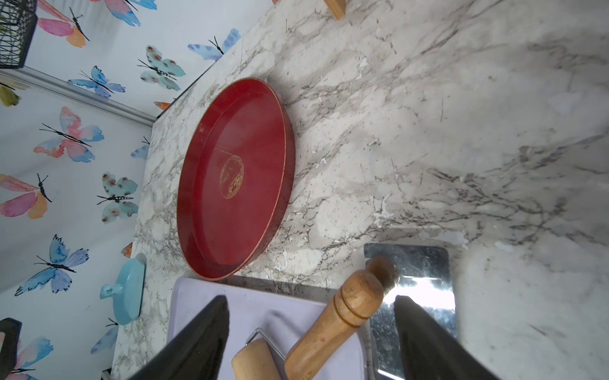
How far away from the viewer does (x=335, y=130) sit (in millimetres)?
248

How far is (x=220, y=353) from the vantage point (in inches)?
3.73

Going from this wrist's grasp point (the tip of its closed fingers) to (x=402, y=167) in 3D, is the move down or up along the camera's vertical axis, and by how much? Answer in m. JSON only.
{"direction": "up", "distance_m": 0.069}

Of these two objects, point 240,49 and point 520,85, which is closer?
point 520,85

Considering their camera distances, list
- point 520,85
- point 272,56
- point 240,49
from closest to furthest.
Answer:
point 520,85
point 272,56
point 240,49

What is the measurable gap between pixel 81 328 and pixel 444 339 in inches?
35.85

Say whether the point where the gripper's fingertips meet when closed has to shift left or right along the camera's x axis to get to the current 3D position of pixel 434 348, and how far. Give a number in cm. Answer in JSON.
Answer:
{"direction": "right", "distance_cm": 4.2}

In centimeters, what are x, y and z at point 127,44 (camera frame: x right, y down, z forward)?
(-42.3, -32.0, 50.3)

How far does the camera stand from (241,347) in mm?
277

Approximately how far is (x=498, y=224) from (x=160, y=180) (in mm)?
702

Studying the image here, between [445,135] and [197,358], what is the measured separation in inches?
8.24

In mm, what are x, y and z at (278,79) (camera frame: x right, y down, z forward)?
(-42, -160, 333)

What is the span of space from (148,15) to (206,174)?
336 mm

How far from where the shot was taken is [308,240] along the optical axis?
0.802 feet

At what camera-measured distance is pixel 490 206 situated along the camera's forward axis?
0.152m

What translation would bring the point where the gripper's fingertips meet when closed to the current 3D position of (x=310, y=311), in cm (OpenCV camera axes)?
(0.4, 7.0, 12.8)

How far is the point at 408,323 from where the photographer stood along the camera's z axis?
8.8 cm

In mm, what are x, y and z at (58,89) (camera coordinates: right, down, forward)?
(-707, -264, 606)

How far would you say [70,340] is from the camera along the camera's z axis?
0.575 m

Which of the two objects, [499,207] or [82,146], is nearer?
[499,207]

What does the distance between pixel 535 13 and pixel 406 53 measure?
0.088m

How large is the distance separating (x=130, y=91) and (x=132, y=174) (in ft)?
0.838

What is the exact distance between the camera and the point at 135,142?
29.42 inches

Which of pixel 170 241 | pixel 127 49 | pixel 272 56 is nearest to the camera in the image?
pixel 272 56

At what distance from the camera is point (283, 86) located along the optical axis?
32.4 centimetres

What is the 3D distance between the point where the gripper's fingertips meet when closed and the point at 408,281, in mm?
105

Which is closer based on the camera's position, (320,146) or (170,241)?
(320,146)
